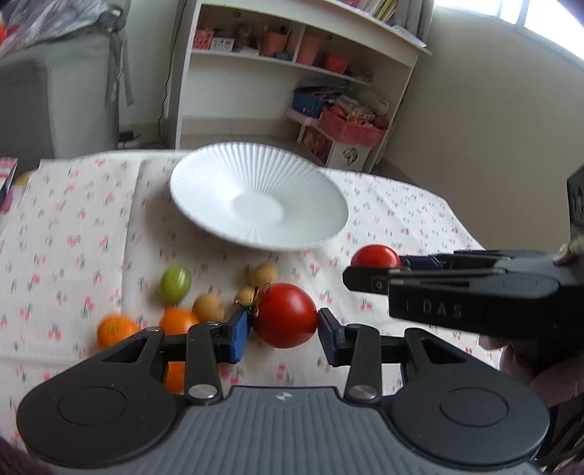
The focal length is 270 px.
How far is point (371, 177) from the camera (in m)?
0.506
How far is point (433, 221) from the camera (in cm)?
45.3
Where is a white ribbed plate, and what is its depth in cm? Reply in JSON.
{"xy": [254, 195], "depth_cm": 35.1}
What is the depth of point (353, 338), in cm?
10.4
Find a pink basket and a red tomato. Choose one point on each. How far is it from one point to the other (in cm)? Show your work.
Pink basket: at (345, 132), depth ≈ 111.2 cm
Red tomato: at (287, 320), depth ≈ 13.7 cm
Difference across the image ≈ 62.3 cm
Depth difference = 111.2 − 13.7 = 97.5 cm
Distance = √(difference across the image² + depth difference²) = √(62.3² + 97.5²) = 115.7 cm
